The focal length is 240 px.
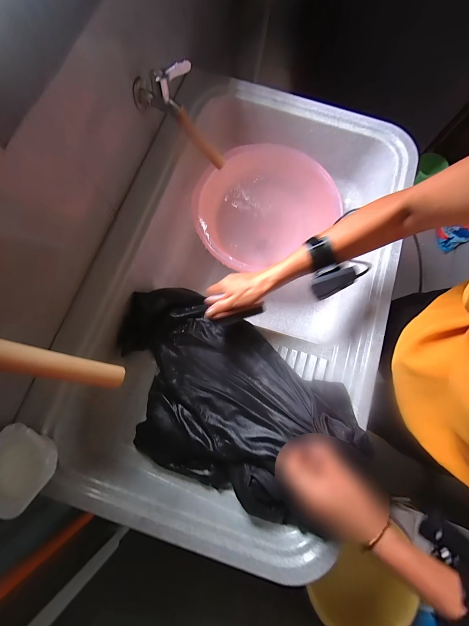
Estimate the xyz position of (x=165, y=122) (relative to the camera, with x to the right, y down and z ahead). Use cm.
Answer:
(-13.2, -36.2, 46.0)

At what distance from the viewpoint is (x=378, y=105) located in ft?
4.791

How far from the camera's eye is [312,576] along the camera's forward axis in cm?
35.6

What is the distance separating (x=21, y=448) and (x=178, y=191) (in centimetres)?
55.0

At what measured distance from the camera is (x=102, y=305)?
47.1 centimetres

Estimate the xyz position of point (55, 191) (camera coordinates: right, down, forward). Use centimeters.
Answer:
(-48.9, -33.1, 66.0)

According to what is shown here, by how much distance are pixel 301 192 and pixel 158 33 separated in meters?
0.960

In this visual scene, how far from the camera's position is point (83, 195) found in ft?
2.220

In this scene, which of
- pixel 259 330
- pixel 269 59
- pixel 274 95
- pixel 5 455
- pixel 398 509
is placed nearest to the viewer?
pixel 5 455

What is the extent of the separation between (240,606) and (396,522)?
475 mm

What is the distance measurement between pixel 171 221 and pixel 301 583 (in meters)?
0.710

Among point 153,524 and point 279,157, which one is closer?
point 153,524

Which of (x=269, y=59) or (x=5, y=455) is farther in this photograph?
(x=269, y=59)

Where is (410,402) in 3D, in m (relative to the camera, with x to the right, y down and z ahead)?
(0.255, 0.130, 0.351)

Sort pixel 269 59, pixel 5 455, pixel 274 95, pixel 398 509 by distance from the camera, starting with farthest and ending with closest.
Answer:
1. pixel 269 59
2. pixel 398 509
3. pixel 274 95
4. pixel 5 455

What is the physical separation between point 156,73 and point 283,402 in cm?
58.8

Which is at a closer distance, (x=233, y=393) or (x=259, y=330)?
(x=233, y=393)

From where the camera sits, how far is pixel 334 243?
0.356 metres

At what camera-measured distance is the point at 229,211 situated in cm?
62.9

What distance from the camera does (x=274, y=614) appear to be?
2.056ft

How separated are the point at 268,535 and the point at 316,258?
0.450 metres

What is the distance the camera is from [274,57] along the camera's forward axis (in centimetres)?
115.8

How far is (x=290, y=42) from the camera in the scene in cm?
108.9
